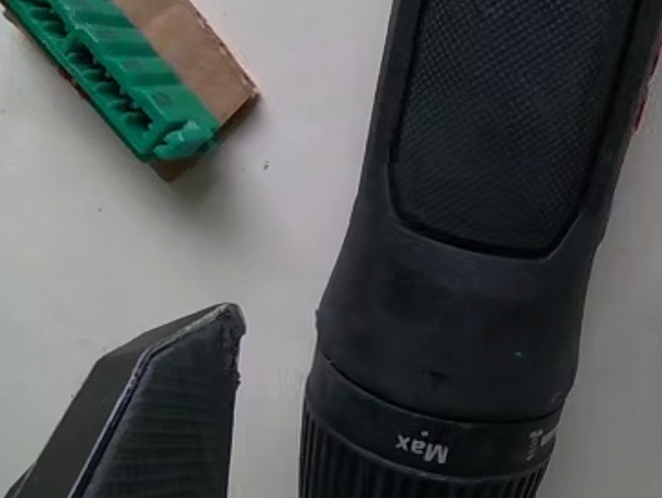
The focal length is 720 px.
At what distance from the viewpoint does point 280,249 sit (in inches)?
5.40

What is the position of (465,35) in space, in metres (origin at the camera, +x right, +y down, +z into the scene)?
(0.016, -0.026, 0.084)

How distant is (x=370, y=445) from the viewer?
0.324ft

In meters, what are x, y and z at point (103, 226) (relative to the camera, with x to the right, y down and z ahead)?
(-0.046, -0.005, 0.151)

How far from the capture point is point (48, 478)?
0.069 m

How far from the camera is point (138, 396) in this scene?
78 mm

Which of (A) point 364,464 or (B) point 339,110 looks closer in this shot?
(A) point 364,464

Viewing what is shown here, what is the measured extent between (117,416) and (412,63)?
0.053m

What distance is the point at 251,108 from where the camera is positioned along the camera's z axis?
0.131 metres

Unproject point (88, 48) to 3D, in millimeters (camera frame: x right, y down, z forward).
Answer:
(-39, -33, 120)

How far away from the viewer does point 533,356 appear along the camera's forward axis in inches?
3.71

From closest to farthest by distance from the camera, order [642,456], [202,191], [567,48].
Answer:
[567,48]
[642,456]
[202,191]

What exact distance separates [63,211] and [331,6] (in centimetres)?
7.2

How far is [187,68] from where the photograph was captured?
0.127 meters

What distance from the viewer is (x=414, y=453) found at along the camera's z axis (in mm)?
101

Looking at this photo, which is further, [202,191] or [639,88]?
[202,191]

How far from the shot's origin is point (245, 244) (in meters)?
0.140

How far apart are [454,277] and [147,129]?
0.197ft

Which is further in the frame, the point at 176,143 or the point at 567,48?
the point at 176,143

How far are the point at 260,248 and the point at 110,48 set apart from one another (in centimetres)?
4.4

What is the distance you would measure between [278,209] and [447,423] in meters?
0.055

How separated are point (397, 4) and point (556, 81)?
0.023 metres

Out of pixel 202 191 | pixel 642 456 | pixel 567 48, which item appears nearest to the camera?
pixel 567 48
